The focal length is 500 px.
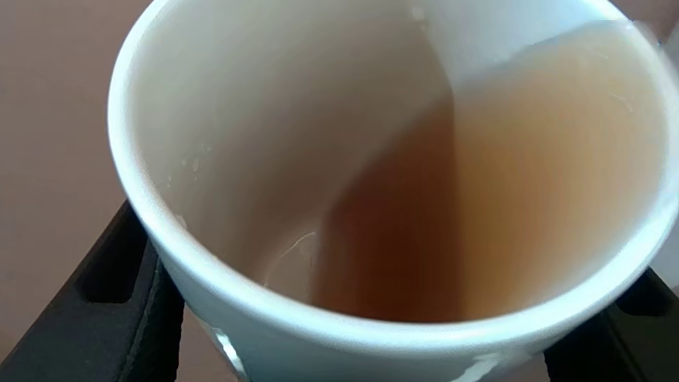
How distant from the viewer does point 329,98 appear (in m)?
0.116

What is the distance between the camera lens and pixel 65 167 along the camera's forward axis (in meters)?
0.297

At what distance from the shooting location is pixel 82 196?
0.305 m

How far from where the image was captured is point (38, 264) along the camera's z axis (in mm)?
325

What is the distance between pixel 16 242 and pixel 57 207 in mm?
41

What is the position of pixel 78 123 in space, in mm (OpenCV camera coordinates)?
(-155, -40, 287)

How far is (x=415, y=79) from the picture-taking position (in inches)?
4.21

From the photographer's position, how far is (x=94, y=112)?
28.5cm

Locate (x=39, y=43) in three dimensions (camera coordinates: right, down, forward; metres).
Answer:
(-0.168, -0.082, 0.267)

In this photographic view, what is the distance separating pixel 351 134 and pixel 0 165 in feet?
0.885

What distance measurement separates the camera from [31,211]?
30.8 centimetres

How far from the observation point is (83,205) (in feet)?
1.010

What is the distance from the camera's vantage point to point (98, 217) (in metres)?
0.312

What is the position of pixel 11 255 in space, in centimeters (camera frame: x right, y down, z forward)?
(-22.0, 4.3, 32.1)
